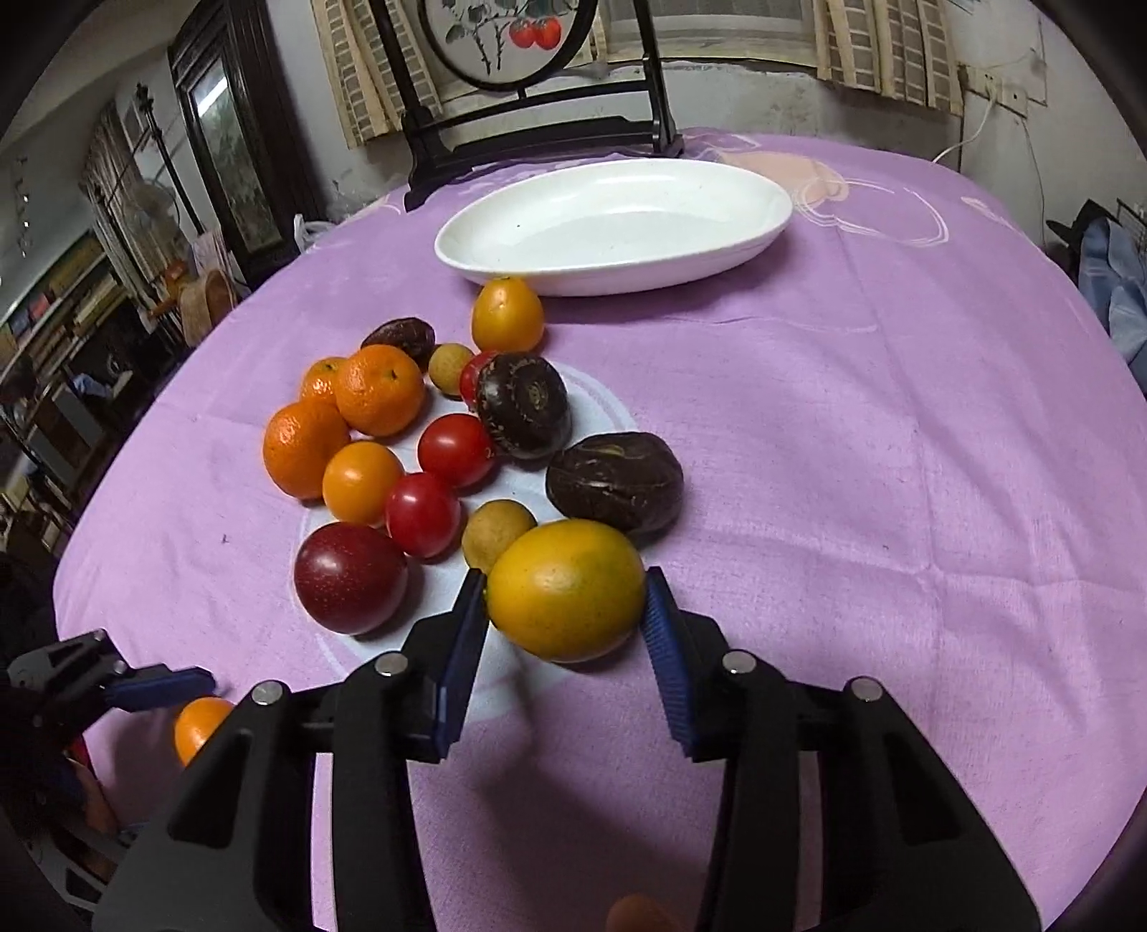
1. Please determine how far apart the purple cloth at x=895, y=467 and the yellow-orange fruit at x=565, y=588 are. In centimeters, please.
13.0
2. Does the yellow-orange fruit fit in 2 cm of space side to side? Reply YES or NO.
NO.
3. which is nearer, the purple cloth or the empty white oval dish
purple cloth
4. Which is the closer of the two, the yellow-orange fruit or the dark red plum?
yellow-orange fruit
